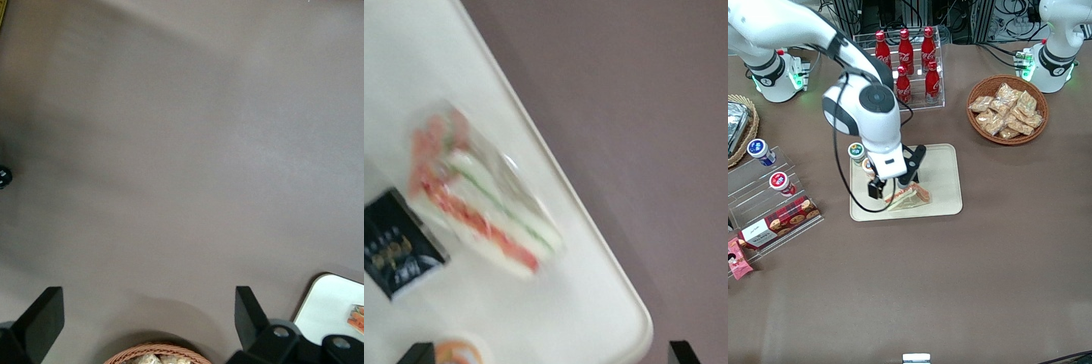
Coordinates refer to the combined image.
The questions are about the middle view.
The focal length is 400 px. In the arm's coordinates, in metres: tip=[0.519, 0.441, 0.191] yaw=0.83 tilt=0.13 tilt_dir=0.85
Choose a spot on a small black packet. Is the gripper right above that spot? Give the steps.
Small black packet: at (391, 244)
Spot straight below the gripper: (541, 245)
Gap right in the picture ≈ -0.114 m
Gap up in the picture ≈ 0.009 m
Picture right, in the arm's axes = (cos(yaw), sin(yaw)) = (cos(0.83), sin(0.83)) = (0.675, 0.738)
Picture up, in the arm's axes = (-sin(yaw), cos(yaw)) = (-0.738, 0.675)
Move = gap right × picture right + gap up × picture up = -0.114 × (0.675, 0.738) + 0.009 × (-0.738, 0.675) = (-0.084, -0.078) m
New position = tip + move = (0.519, 0.441) + (-0.084, -0.078) = (0.435, 0.363) m
Distance to move = √((-0.084)² + (-0.078)²) = 0.115 m
Lined up (within 0.02 m)? 0.115 ≥ 0.02, so no
